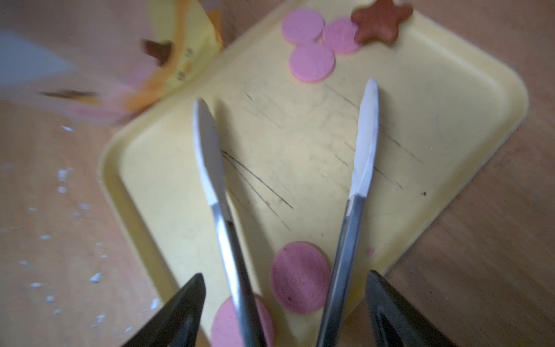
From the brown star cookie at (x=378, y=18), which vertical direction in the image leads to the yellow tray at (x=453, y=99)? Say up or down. Down.
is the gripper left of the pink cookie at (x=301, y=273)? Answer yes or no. Yes.
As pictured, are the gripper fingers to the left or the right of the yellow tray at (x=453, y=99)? Left.
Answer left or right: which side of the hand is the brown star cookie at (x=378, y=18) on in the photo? Right.
